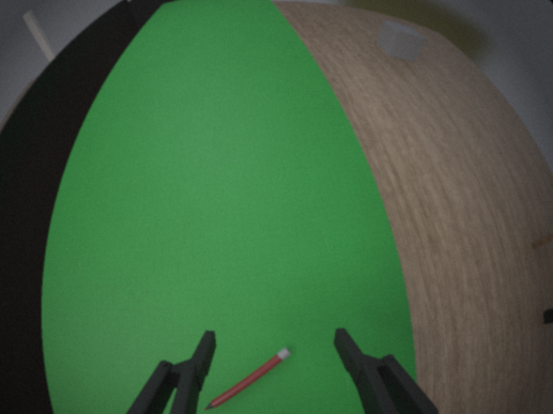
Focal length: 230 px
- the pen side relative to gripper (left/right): Left
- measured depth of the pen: 205 millimetres
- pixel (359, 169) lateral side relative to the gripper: Right
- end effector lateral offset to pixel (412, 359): Right: 175 millimetres
